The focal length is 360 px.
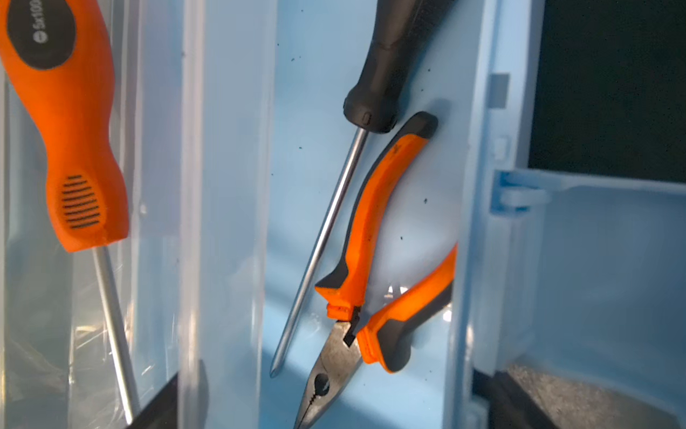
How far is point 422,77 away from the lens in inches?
6.21

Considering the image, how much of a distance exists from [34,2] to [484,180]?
0.134 metres

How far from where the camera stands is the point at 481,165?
83 millimetres

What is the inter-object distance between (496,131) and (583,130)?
0.086 meters

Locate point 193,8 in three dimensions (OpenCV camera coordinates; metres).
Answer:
(-0.028, -0.036, 0.063)

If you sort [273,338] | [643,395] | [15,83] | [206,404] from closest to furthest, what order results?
[206,404]
[15,83]
[643,395]
[273,338]

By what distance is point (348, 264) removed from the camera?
0.564ft

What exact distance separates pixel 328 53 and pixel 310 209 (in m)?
0.074

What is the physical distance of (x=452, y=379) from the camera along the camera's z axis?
89 mm

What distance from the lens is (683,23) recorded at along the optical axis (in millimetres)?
126

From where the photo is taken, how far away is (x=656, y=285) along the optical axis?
0.138 m

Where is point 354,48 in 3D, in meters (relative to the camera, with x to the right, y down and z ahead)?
(0.005, -0.074, 0.167)

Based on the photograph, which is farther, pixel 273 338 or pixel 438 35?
pixel 273 338

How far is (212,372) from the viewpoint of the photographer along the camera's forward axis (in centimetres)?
8.2

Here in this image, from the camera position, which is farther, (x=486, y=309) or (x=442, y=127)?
(x=442, y=127)

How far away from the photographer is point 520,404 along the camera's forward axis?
82 millimetres

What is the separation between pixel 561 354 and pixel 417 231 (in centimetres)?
7.1

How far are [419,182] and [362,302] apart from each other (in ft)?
0.194

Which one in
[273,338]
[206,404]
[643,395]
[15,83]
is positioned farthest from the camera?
[273,338]

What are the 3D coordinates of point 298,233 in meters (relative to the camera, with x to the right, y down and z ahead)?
(-0.024, 0.009, 0.197)

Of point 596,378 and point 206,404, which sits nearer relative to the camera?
point 206,404

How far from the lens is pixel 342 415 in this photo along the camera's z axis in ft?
0.665
